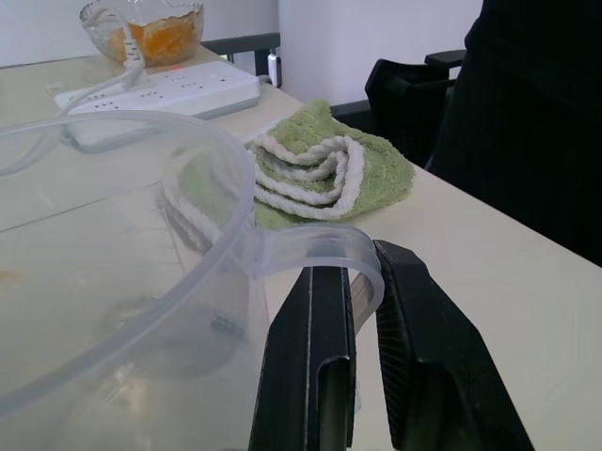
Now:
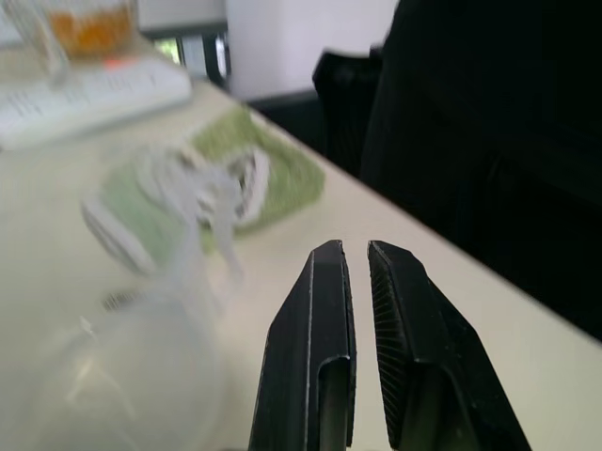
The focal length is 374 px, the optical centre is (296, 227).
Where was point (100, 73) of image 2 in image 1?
[169, 77]
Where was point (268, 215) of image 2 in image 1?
[362, 207]
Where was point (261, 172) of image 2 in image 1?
[355, 162]
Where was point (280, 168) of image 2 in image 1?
[375, 158]
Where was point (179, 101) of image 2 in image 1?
[246, 103]
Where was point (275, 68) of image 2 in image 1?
[324, 81]
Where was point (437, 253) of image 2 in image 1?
[547, 253]
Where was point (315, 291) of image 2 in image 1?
on the gripper
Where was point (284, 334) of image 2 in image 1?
on the gripper
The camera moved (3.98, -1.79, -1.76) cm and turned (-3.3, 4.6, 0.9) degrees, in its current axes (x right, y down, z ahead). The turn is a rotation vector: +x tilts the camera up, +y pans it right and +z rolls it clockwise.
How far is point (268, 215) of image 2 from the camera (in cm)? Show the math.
Match in image 1: (362, 207)
Lens distortion: small
Without the rotation = (362, 207) rotated by (3.3, -4.6, -0.9) degrees = (331, 185)
Disparity in x = 331 − 268 = 63 px
Pixels from centre = 331 − 296 = 35 px
Depth = (focal length × move right − pixels from centre × move ahead) ÷ disparity = (374 × 3.98 − 35 × (-1.76)) ÷ 63 = (1488.52 − (-61.6)) ÷ 63 = 1550.12 ÷ 63 = 24.6 cm
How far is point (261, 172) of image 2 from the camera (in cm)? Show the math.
Match in image 1: (355, 162)
Lens distortion: small
Without the rotation = (355, 162) rotated by (3.3, -4.6, -0.9) degrees = (324, 140)
Disparity in x = 324 − 261 = 63 px
Pixels from centre = 324 − 296 = 28 px
Depth = (focal length × move right − pixels from centre × move ahead) ÷ disparity = (374 × 3.98 − 28 × (-1.76)) ÷ 63 = (1488.52 − (-49.28)) ÷ 63 = 1537.8 ÷ 63 = 24.4 cm
